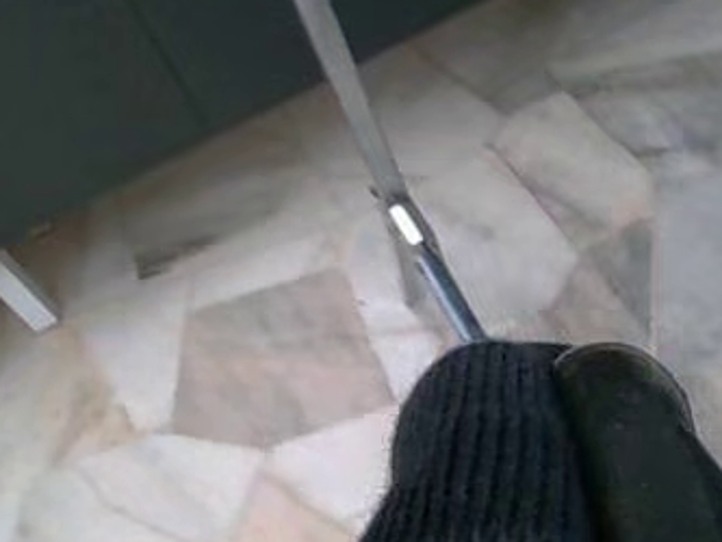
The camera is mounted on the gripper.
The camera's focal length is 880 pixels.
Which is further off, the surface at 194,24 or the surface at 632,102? The surface at 632,102.
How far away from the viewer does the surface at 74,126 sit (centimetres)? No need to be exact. 102 cm.
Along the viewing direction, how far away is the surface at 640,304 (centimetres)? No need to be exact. 96 cm.
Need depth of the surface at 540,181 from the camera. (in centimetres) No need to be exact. 114 cm.
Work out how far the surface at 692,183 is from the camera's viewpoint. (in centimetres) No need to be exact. 104 cm.
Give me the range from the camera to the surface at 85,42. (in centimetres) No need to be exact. 96 cm.
